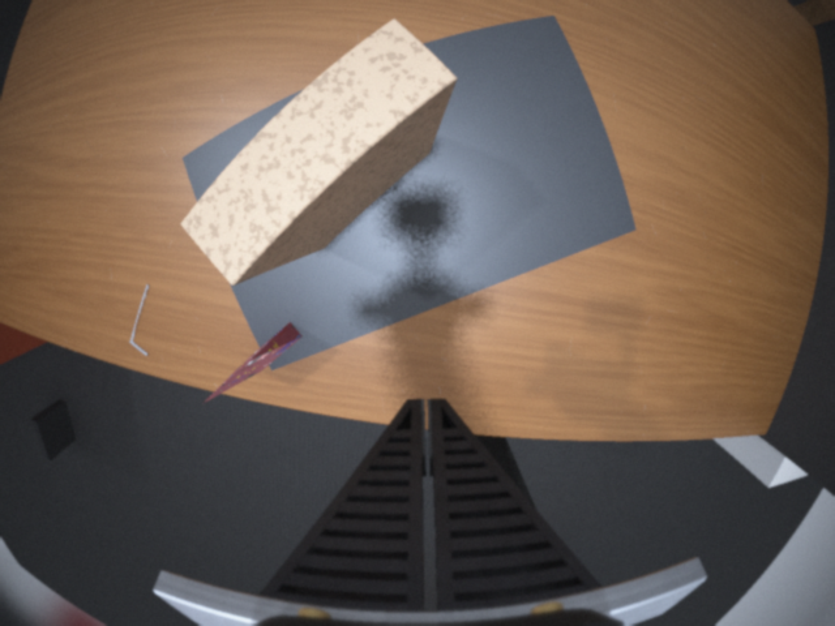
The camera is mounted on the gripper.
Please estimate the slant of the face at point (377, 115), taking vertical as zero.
About 90°.
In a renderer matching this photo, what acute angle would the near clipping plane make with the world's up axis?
About 75°.
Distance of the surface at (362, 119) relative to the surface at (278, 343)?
About 9.0 inches.
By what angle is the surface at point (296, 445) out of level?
About 0°.
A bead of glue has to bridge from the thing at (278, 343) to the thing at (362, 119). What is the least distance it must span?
About 3.2 inches.
